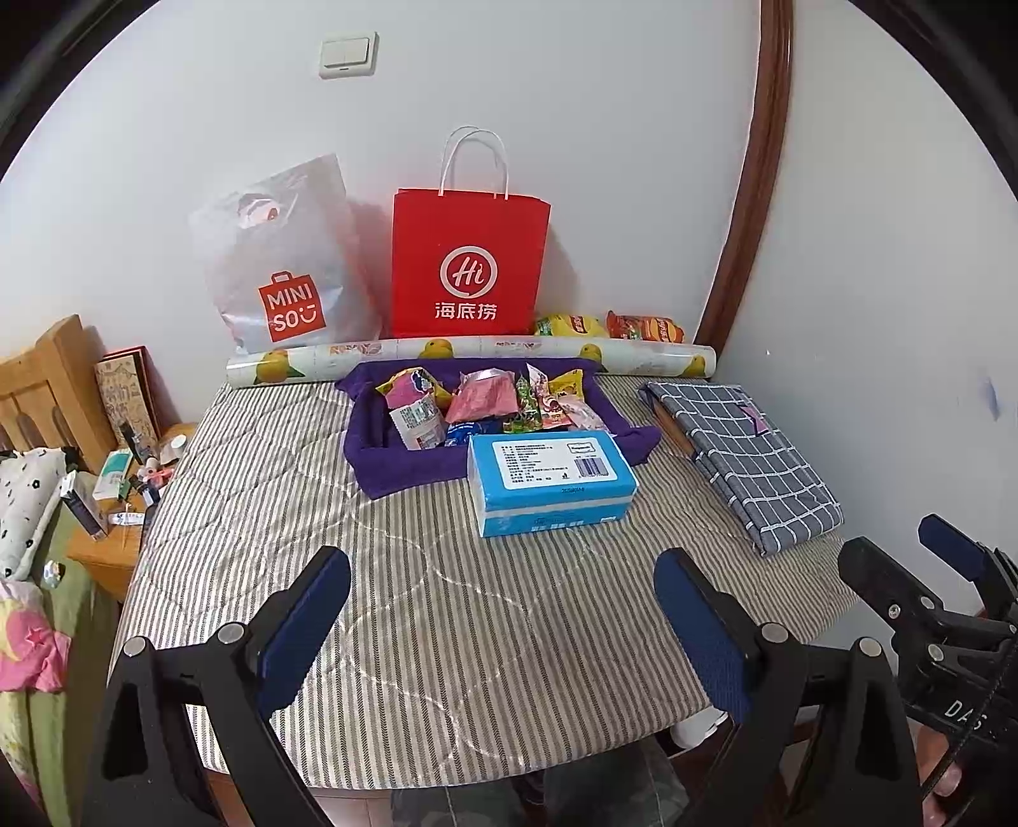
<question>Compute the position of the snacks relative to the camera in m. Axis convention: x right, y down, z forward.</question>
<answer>(-0.013, -0.043, 0.455)</answer>
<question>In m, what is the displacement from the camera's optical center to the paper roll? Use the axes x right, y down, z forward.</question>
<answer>(0.012, -0.139, 0.583)</answer>
